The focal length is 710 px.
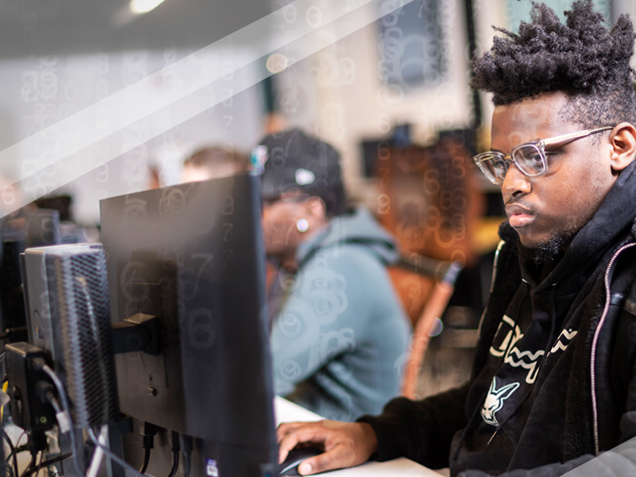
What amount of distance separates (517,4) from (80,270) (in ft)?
11.5

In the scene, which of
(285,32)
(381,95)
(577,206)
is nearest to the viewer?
(577,206)

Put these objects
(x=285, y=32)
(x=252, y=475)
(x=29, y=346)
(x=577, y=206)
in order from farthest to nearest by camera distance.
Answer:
1. (x=285, y=32)
2. (x=577, y=206)
3. (x=29, y=346)
4. (x=252, y=475)

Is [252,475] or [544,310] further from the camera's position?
[544,310]

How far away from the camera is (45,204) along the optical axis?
3.67 metres

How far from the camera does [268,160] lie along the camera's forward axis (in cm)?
215

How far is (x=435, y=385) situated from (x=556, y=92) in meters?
2.30

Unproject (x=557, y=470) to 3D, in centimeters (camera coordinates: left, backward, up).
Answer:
(-31, -89, -30)

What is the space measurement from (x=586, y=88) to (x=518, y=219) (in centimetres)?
25

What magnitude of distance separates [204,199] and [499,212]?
340cm

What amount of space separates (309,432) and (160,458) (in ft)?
1.27

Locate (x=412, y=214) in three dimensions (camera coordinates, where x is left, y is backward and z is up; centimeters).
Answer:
(-44, -326, 11)

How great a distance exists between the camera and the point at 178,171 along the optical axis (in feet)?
19.3

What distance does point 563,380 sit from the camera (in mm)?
1104

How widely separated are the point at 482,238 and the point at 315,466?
257 cm

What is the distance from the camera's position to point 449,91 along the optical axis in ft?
15.8

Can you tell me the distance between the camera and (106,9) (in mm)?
6482

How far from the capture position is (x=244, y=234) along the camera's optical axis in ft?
2.47

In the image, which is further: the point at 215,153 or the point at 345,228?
the point at 215,153

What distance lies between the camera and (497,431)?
1235 millimetres

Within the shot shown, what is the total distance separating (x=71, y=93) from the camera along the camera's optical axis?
690 centimetres

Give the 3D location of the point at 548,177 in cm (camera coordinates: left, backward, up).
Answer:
(-39, -117, 10)

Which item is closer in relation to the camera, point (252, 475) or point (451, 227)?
point (252, 475)
